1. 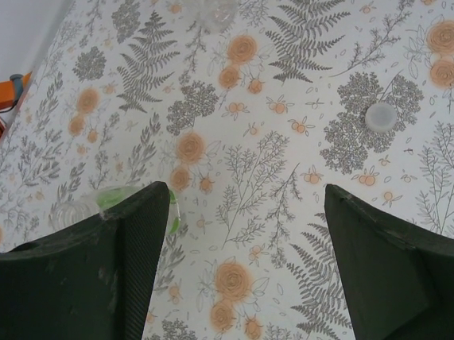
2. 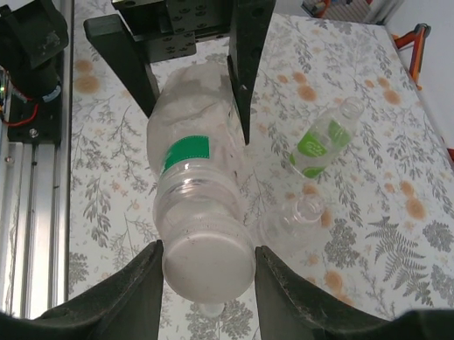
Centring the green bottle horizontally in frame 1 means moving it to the right.
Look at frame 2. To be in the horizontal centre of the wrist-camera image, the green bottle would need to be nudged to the left.
